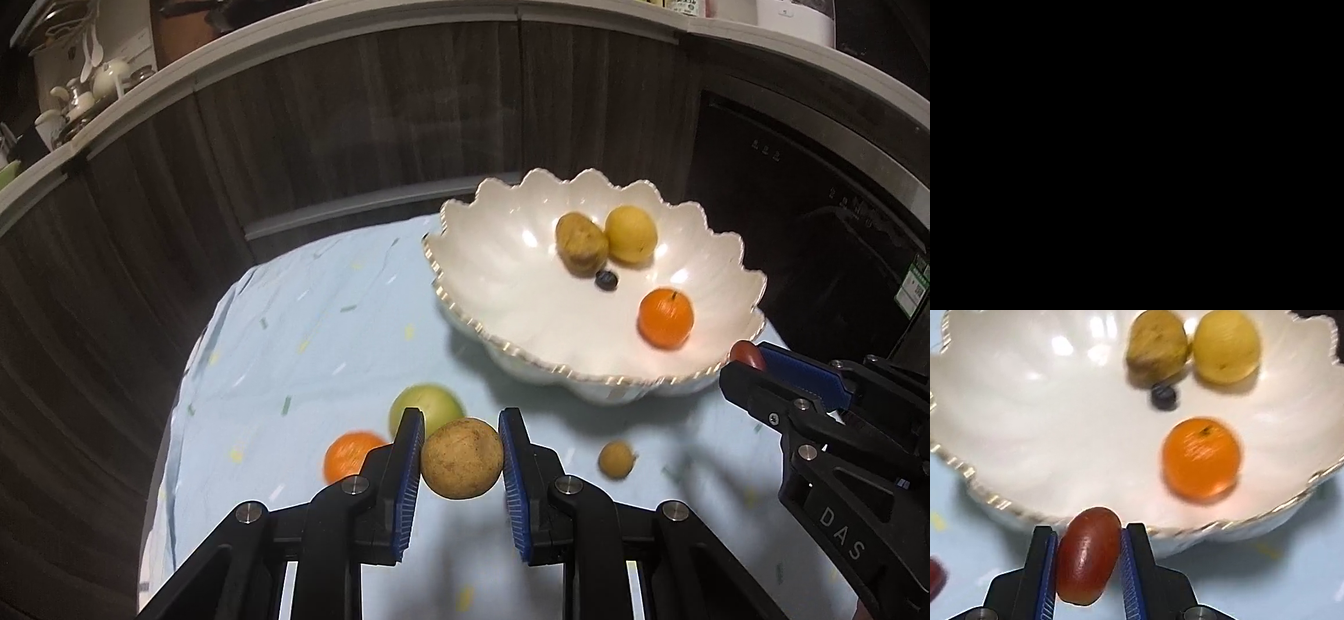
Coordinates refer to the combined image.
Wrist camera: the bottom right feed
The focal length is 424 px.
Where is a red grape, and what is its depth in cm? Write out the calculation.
Pixel: (1087, 555)
Opposite edges: (1070, 603), (1104, 507)
Size in pixels = √((1104 - 1070)² + (603 - 507)²) = 102 px
Actual size ≈ 2.9 cm
Distance from the camera = focal length · actual size / size in pixels = 424 · 2.9 / 102 = 12.1 cm
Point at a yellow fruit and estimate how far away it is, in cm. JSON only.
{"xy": [1226, 345], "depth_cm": 28.0}
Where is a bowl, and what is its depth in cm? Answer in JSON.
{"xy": [1012, 392], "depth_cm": 30.7}
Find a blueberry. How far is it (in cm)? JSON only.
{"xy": [1164, 398], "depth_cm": 28.8}
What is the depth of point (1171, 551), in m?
0.18
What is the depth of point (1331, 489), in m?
0.23
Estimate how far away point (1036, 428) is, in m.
0.29
